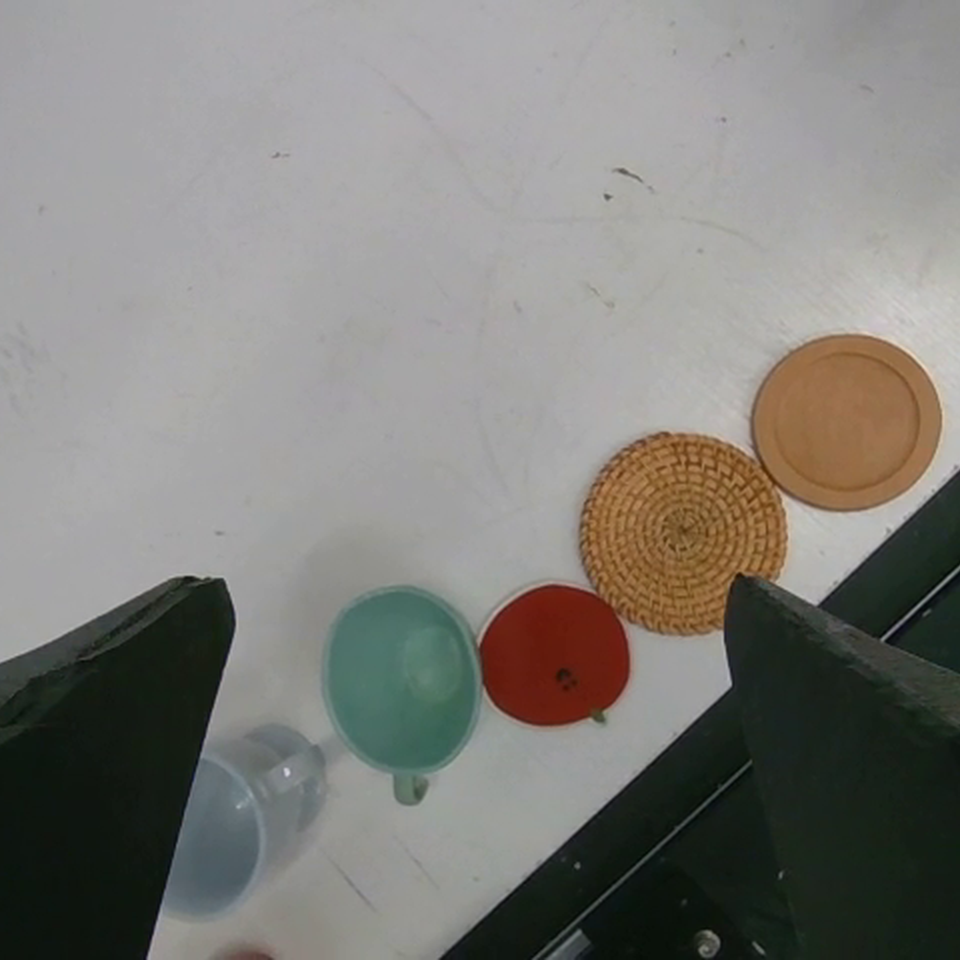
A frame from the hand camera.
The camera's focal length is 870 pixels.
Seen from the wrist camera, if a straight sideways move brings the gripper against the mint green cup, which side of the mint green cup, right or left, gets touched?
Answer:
Right.
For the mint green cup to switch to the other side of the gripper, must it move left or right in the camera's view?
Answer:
Right.
